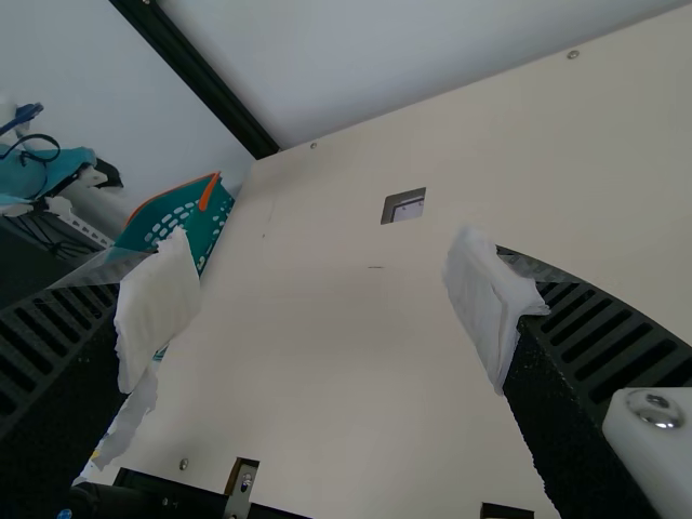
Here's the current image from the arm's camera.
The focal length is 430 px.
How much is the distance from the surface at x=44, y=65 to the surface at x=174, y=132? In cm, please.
roughly 27.7 centimetres
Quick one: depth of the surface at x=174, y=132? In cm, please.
roughly 94.3 centimetres
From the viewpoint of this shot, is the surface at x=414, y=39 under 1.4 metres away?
yep
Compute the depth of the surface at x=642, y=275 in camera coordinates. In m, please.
roughly 0.366 metres
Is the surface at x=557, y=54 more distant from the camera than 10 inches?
yep
